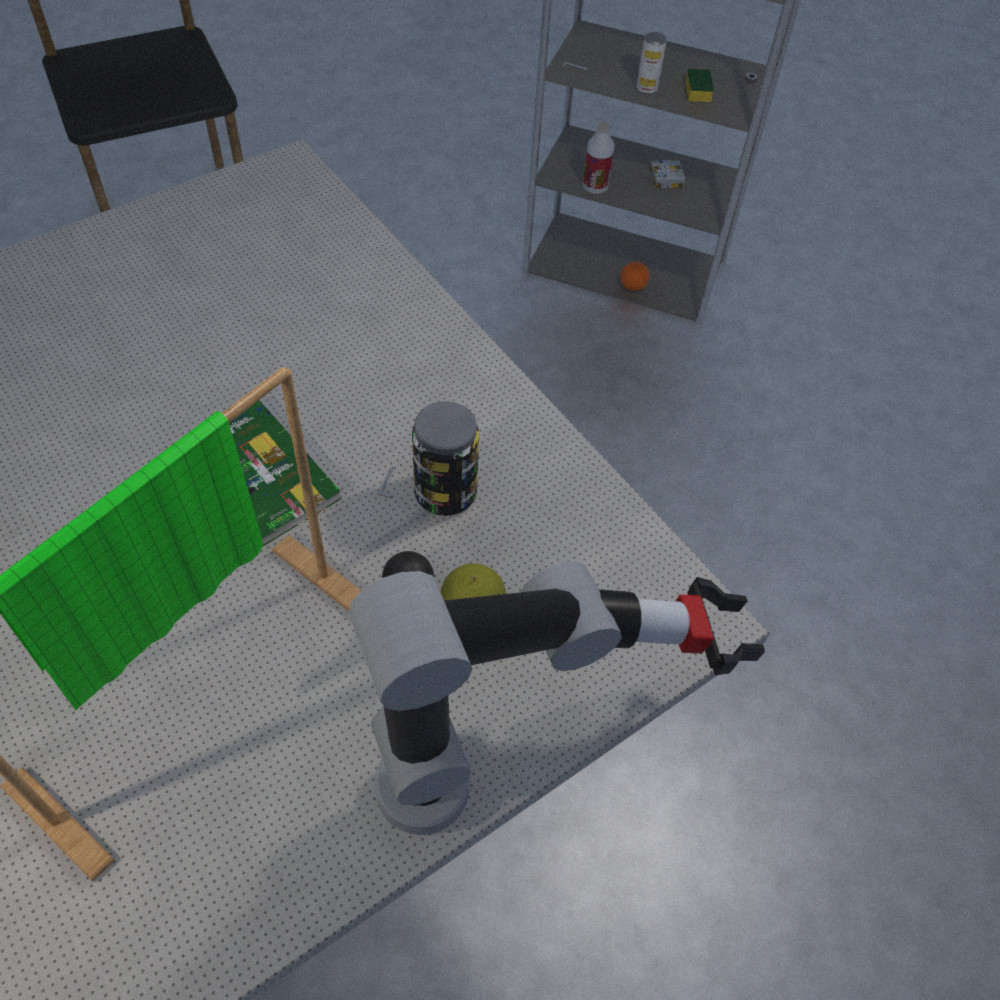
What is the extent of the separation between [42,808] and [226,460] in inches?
17.07

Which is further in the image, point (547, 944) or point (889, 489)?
point (889, 489)

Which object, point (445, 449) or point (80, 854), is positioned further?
point (445, 449)

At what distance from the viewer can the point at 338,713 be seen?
122.1 cm

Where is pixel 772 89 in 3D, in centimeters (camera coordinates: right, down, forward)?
(69.9, -105.3, 261.0)

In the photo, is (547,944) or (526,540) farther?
(547,944)

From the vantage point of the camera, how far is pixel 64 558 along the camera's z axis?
881 millimetres

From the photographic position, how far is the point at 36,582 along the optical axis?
869 millimetres

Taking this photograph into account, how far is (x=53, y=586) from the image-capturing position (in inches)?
34.97

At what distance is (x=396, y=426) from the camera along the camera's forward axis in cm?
148.2

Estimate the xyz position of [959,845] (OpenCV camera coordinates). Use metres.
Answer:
(0.939, 0.706, 2.079)

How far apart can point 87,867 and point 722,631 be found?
794mm

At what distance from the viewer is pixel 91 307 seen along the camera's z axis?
159.5 cm

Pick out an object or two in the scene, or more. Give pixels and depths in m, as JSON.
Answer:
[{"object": "jar", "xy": [445, 458], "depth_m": 1.286}]

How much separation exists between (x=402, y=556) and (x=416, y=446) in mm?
141

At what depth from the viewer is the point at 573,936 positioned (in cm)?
194.6

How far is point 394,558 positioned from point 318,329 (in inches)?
18.99

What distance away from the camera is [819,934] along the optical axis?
6.454 ft
